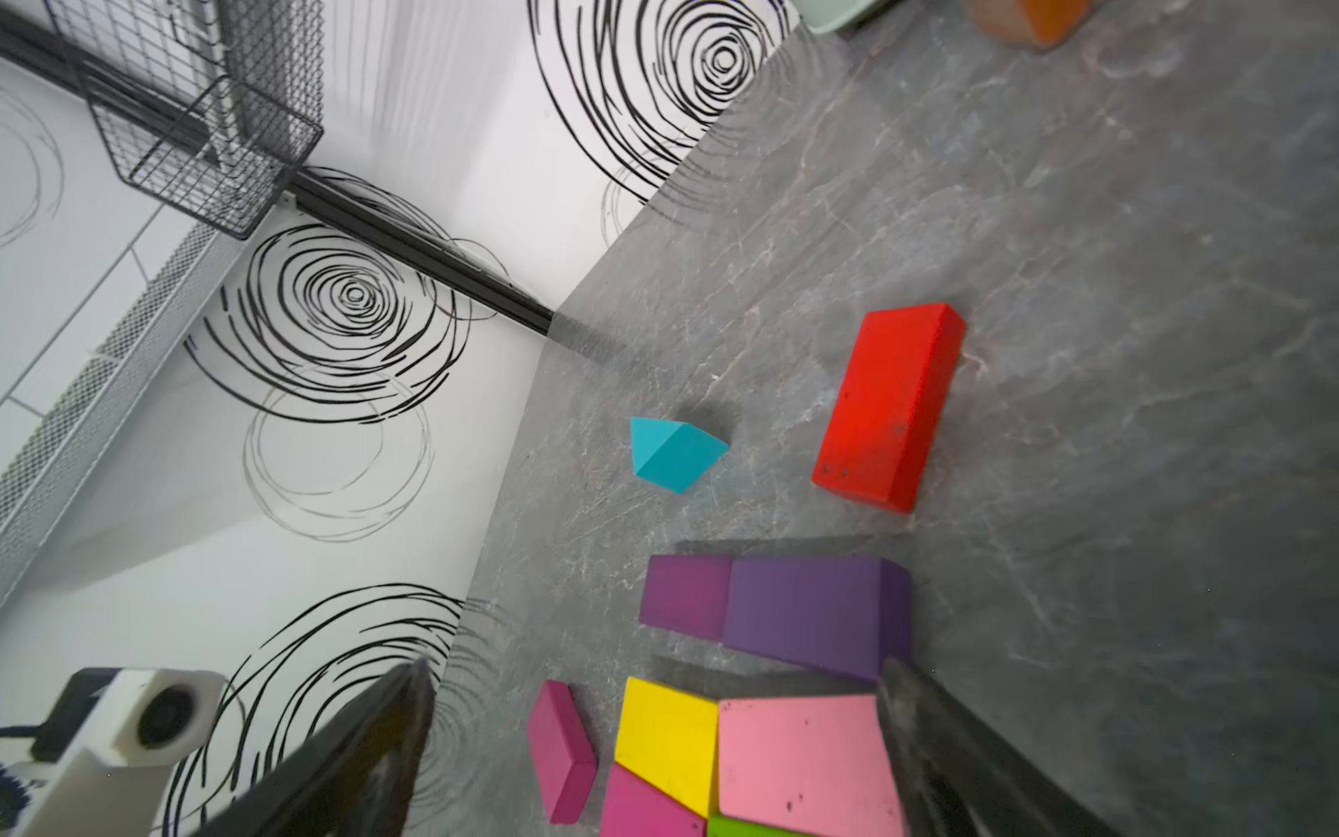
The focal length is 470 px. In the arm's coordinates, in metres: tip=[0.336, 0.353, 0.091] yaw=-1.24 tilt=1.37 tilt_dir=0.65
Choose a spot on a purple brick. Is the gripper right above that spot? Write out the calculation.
Purple brick: at (816, 612)
Going straight down, the gripper lands at: (852, 724)
Offset right in the image: about -0.004 m
Offset up in the image: about 0.028 m
Image right, in the arm's axes = (cos(yaw), sin(yaw)) = (cos(-1.24), sin(-1.24)) = (0.325, -0.946)
Image up, in the arm's axes = (-sin(yaw), cos(yaw)) = (0.946, 0.325)
Move = offset right * image right + offset up * image up = -0.004 * (0.325, -0.946) + 0.028 * (0.946, 0.325) = (0.025, 0.013) m
New position = tip + move = (0.336, 0.353) + (0.025, 0.013) = (0.361, 0.366) m
Length of the move = sqrt(0.025^2 + 0.013^2) = 0.028 m
Lined up (within 0.02 m)? 0.028 >= 0.02, so no
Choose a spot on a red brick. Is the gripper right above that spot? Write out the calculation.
Red brick: at (904, 358)
Going straight down, the gripper lands at: (852, 724)
Offset right in the image: about 0.047 m
Offset up in the image: about 0.085 m
Image right, in the arm's axes = (cos(yaw), sin(yaw)) = (cos(-1.24), sin(-1.24)) = (0.325, -0.946)
Image up, in the arm's axes = (-sin(yaw), cos(yaw)) = (0.946, 0.325)
Move = offset right * image right + offset up * image up = 0.047 * (0.325, -0.946) + 0.085 * (0.946, 0.325) = (0.096, -0.017) m
New position = tip + move = (0.336, 0.353) + (0.096, -0.017) = (0.432, 0.336) m
Length of the move = sqrt(0.096^2 + (-0.017)^2) = 0.097 m
Lined up (within 0.02 m)? 0.097 >= 0.02, so no
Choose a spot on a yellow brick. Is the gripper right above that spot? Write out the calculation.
Yellow brick: at (667, 725)
Going straight down, the gripper lands at: (852, 724)
Offset right in the image: about -0.080 m
Offset up in the image: about 0.011 m
Image right, in the arm's axes = (cos(yaw), sin(yaw)) = (cos(-1.24), sin(-1.24)) = (0.325, -0.946)
Image up, in the arm's axes = (-sin(yaw), cos(yaw)) = (0.946, 0.325)
Move = offset right * image right + offset up * image up = -0.080 * (0.325, -0.946) + 0.011 * (0.946, 0.325) = (-0.016, 0.079) m
New position = tip + move = (0.336, 0.353) + (-0.016, 0.079) = (0.320, 0.432) m
Length of the move = sqrt((-0.016)^2 + 0.079^2) = 0.081 m
Lined up (within 0.02 m)? 0.081 >= 0.02, so no
